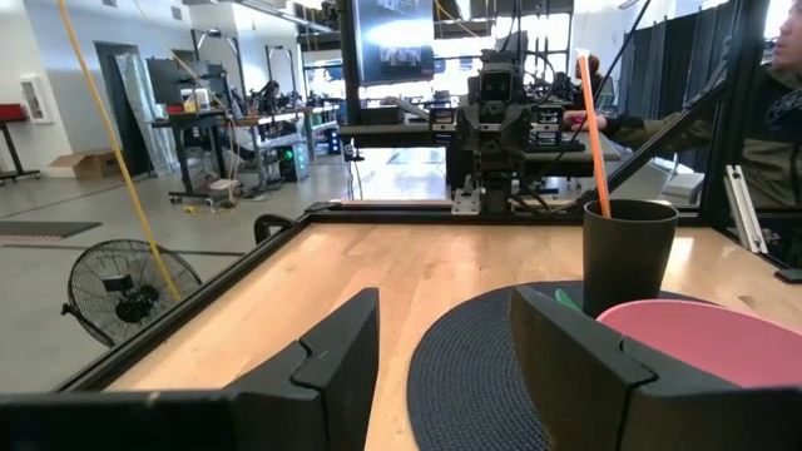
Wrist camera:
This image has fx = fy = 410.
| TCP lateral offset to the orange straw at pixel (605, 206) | 18.2 centimeters to the right. |
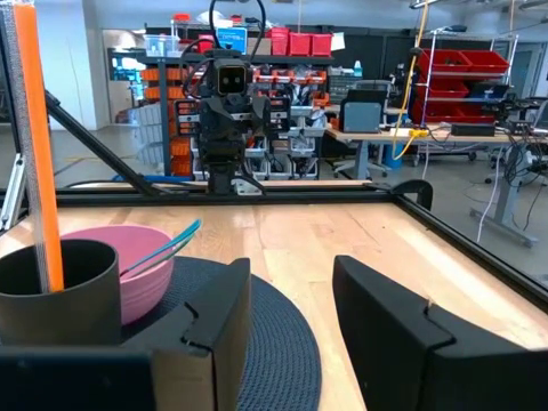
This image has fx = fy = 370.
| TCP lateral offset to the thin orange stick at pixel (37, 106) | 10.3 centimeters to the left. |
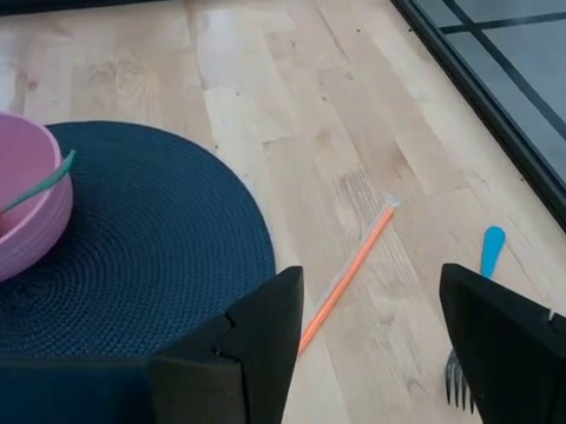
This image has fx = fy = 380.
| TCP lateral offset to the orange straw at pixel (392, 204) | 4.5 centimeters to the right. |
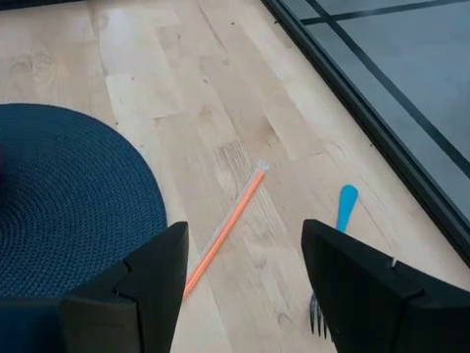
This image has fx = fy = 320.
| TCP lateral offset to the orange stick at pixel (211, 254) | 1.4 centimeters to the left. |
